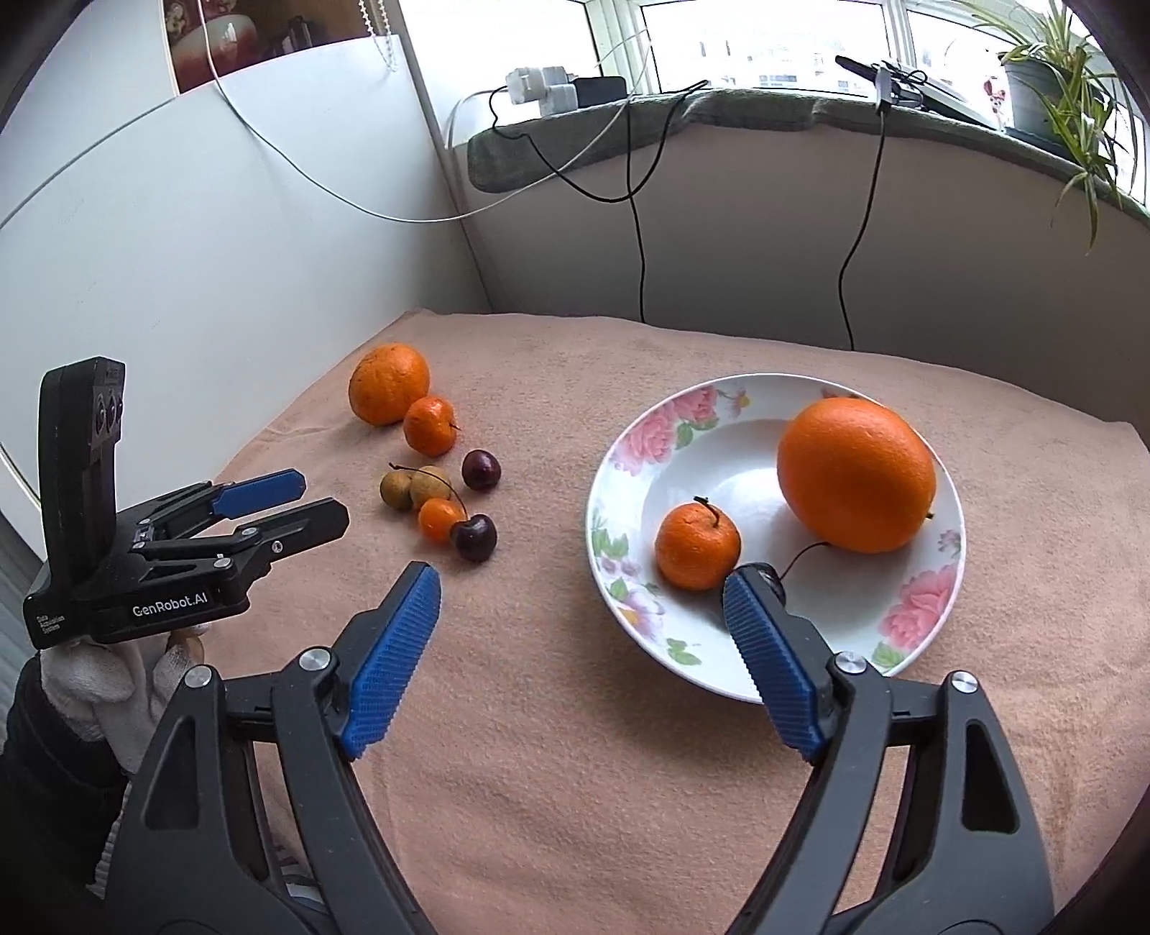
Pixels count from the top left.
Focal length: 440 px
Query: Estimate the distance between the camera and the fruit near (856, 472). (in centimetres) A rough figure will do. Reply in plain English.
Result: About 15 centimeters.
Query: i wonder if the dark cherry near (473, 537) is wider than 5.8 centimeters
(yes/no)
Result: No.
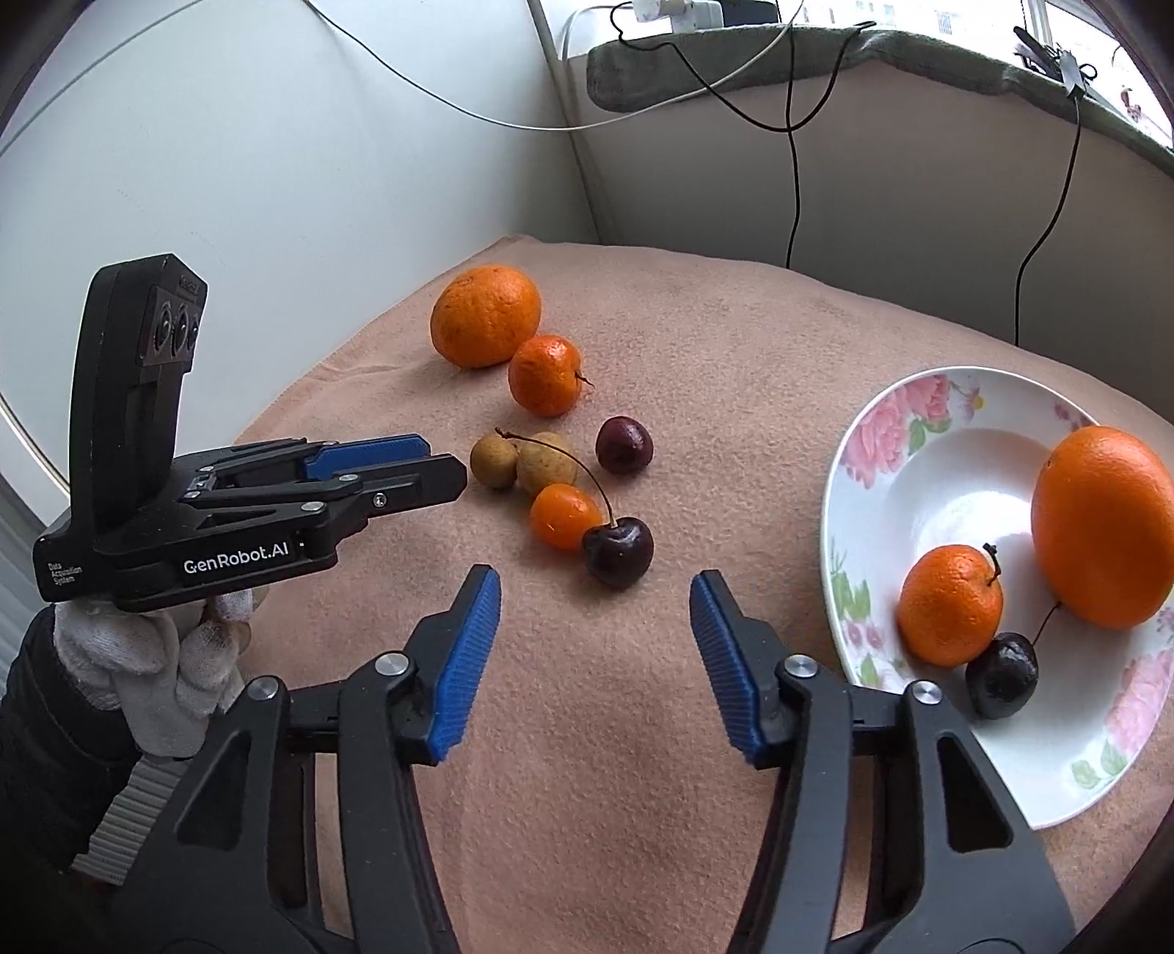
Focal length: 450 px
Query: Estimate the distance between the camera and the fruit near (491, 306). (in centimetres) A rough figure will do. Reply in plain English.
Result: About 25 centimeters.
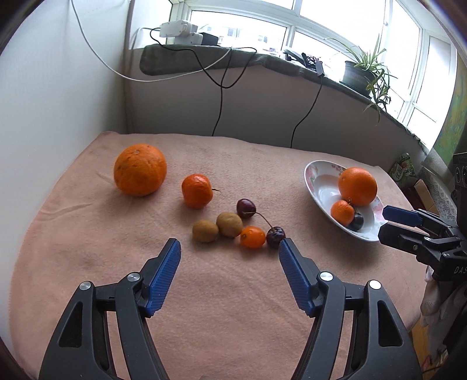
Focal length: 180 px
Query: Estimate the distance between the camera and the potted plant near (362, 79). (in centimetres) A rough figure will do. Reply in plain English.
Result: About 41 centimeters.
